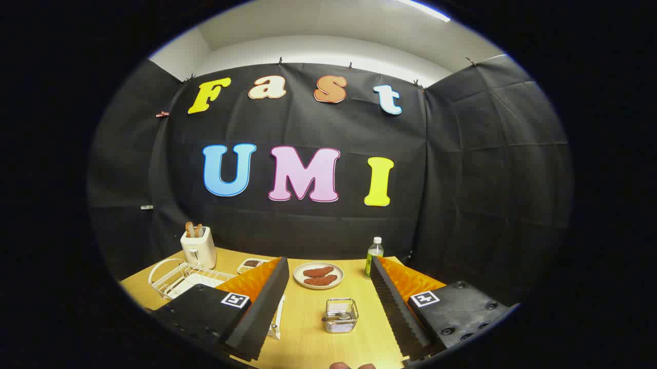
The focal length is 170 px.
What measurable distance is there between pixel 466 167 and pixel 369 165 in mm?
565

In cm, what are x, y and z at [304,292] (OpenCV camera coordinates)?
(-9.8, 40.3, 47.8)

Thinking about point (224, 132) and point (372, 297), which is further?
point (224, 132)

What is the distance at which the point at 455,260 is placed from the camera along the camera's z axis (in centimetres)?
66.7

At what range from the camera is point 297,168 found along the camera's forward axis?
2.530ft

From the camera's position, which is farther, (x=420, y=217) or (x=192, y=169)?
(x=420, y=217)

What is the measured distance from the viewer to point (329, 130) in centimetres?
81.5

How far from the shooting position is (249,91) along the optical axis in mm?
720

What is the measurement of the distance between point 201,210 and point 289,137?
25.19 inches

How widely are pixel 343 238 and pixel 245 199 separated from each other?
53.8cm

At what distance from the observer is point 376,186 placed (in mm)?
870

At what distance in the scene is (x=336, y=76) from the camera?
82.2 cm

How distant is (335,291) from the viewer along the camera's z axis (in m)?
0.49

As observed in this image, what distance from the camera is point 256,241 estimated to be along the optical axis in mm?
740

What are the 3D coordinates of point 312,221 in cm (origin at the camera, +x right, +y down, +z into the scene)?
(-9.8, 16.7, 79.2)

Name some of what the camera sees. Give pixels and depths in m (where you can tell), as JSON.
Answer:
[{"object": "white toaster", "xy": [198, 248], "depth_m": 0.435}, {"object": "green bottle", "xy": [372, 252], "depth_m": 0.562}, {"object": "white wire dish rack", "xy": [177, 277]}, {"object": "pale plate", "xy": [319, 275], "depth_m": 0.571}, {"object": "little white dish", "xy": [251, 264]}, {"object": "small wire basket", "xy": [341, 315]}]

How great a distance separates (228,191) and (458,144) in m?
1.27

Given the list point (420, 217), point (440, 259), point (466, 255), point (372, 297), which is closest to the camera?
point (372, 297)
